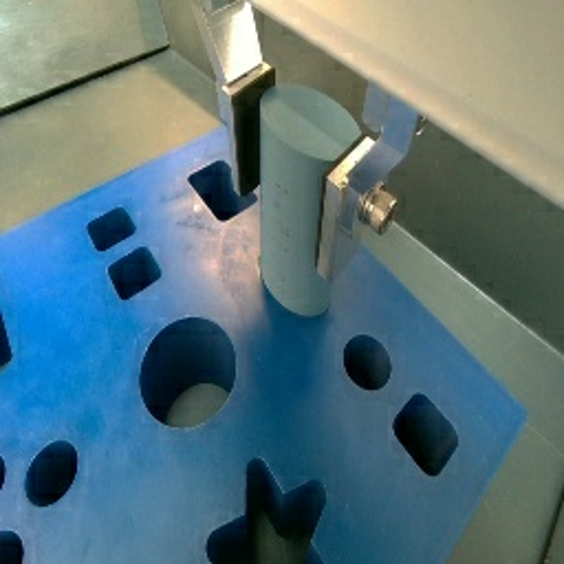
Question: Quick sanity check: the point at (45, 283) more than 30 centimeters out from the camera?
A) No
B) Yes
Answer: A

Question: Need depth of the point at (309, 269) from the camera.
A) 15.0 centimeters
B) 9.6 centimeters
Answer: A

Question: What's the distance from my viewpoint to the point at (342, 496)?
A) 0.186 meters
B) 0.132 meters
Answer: B

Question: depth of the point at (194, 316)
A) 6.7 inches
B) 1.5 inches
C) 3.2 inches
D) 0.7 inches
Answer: A

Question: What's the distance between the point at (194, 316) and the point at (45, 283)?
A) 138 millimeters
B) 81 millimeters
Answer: B

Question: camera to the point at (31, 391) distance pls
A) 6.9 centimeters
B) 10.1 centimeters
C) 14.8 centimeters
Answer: C

